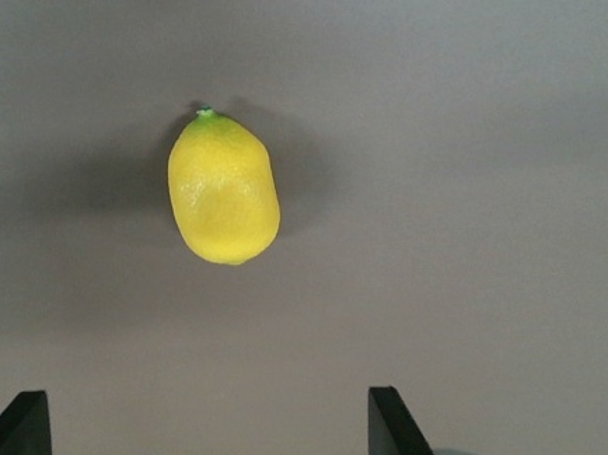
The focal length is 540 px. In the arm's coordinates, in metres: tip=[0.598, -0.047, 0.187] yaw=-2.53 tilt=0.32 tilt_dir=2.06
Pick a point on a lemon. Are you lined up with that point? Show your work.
Lemon: at (224, 203)
Where the gripper would land: (232, 205)
Offset right in the image ≈ -0.004 m
Offset up in the image ≈ 0.001 m
Image right, in the arm's axes = (cos(yaw), sin(yaw)) = (cos(-2.53), sin(-2.53)) = (-0.819, -0.574)
Image up, in the arm's axes = (-sin(yaw), cos(yaw)) = (0.574, -0.819)
Move = offset right × image right + offset up × image up = -0.004 × (-0.819, -0.574) + 0.001 × (0.574, -0.819) = (0.004, 0.001) m
Goal = tip + move = (0.598, -0.047) + (0.004, 0.001) = (0.602, -0.046) m
Distance to move = √(0.004² + 0.001²) = 0.004 m
Lined up (within 0.02 m)? 0.004 < 0.02, so yes
